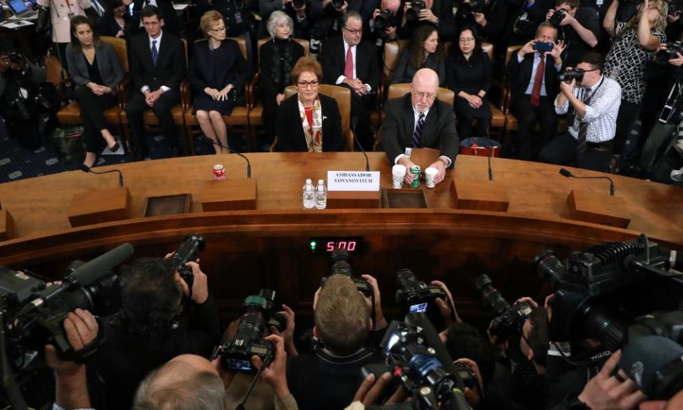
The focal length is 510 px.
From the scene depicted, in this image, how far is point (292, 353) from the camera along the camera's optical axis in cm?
213

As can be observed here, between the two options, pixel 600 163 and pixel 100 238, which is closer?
pixel 100 238

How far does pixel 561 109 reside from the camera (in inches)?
160

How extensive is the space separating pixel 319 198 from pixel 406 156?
0.66 meters

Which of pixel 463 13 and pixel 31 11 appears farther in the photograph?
pixel 31 11

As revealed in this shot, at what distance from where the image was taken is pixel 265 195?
2670 millimetres

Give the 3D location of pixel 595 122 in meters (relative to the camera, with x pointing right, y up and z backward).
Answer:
(1.81, 0.59, -3.62)

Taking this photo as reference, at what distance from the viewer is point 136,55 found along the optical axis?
4309mm

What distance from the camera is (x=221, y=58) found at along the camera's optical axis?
4305 mm

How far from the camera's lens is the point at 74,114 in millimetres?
4238

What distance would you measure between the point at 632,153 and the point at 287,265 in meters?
3.49

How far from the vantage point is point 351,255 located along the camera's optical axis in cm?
254

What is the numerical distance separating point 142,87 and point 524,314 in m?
3.61

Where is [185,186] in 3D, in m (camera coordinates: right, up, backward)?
(-0.84, 0.10, -2.73)

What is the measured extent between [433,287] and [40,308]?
4.76ft

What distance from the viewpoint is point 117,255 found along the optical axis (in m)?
1.71

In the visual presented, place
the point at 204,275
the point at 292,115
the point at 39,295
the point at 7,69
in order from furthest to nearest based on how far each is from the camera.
the point at 7,69
the point at 292,115
the point at 204,275
the point at 39,295

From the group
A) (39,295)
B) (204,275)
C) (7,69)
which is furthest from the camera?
(7,69)

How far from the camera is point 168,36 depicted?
14.3 ft

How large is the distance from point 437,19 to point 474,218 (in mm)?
2684

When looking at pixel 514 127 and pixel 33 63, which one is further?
pixel 33 63

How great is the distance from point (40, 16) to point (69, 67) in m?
1.20

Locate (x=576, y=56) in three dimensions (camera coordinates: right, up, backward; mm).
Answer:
(2062, 1301, -4465)
